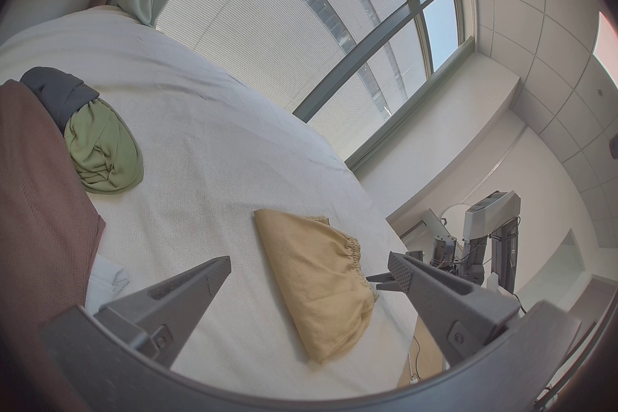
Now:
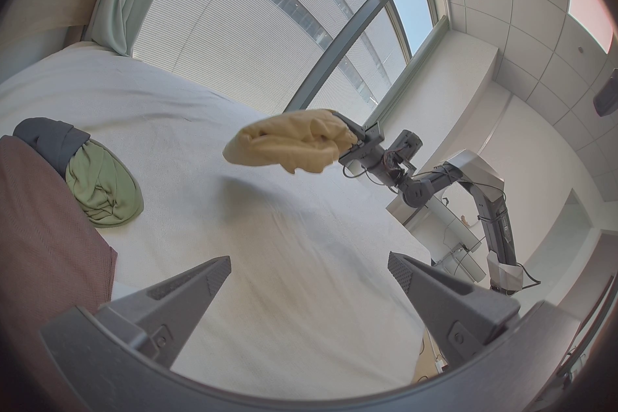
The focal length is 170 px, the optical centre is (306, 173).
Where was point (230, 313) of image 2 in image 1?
[219, 306]
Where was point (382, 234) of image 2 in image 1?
[380, 245]
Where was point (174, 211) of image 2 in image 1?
[175, 187]
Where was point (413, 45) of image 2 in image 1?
[435, 62]
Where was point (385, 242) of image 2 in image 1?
[382, 250]
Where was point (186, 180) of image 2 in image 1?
[192, 157]
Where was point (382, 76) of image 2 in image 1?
[399, 88]
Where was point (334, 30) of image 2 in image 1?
[358, 35]
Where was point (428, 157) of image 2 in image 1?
[433, 176]
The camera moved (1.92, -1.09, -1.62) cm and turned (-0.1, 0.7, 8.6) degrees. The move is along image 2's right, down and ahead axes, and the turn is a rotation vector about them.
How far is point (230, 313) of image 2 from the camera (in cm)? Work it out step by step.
In image 1: (219, 306)
Lens distortion: too large to triangulate
Estimated depth: about 16.2 cm
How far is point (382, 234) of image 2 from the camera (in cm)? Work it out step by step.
In image 1: (380, 245)
Lens distortion: too large to triangulate
Estimated depth: about 67.1 cm
